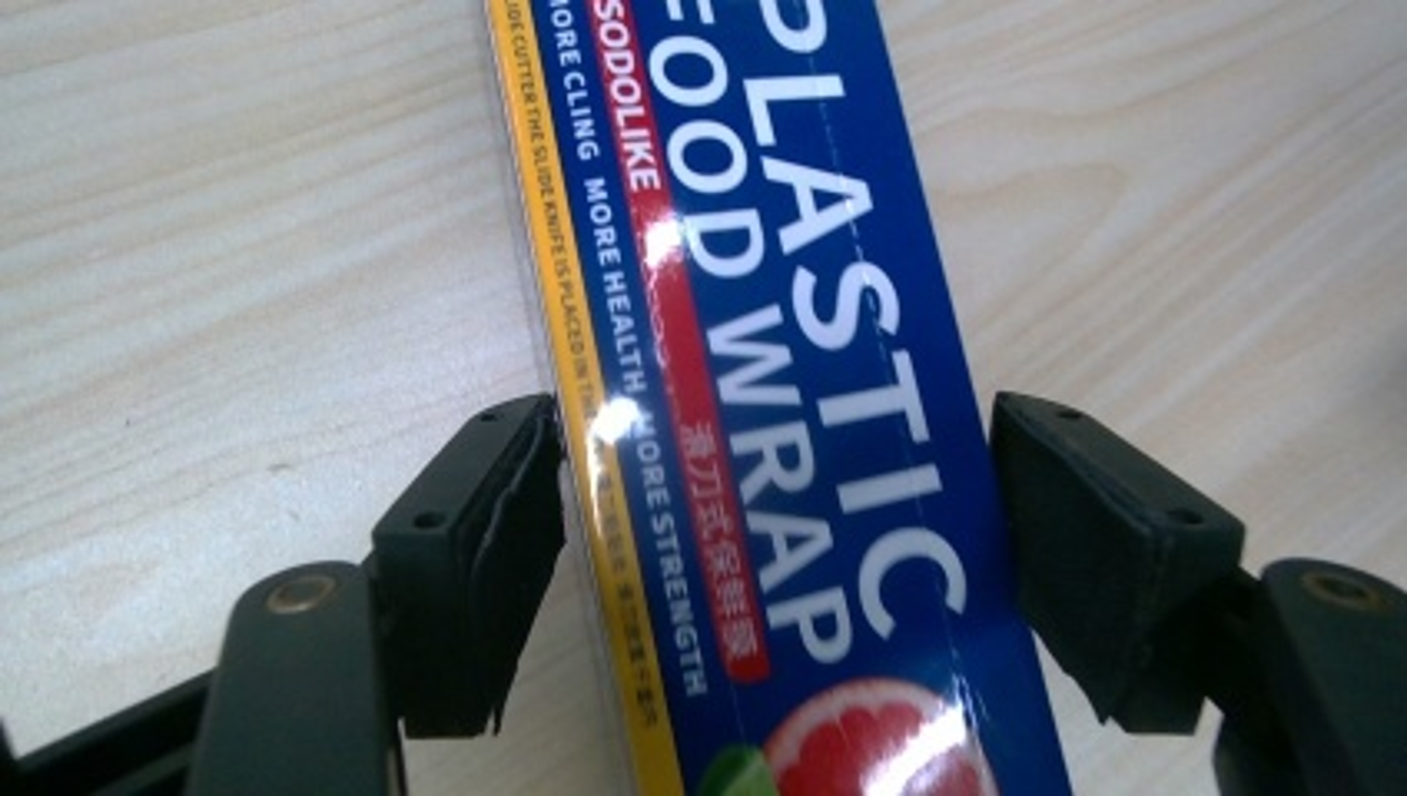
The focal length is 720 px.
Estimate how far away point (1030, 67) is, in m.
0.165
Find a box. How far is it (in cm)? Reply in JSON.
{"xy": [817, 638], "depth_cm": 8.1}
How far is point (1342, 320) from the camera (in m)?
0.173
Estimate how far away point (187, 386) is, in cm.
12.1
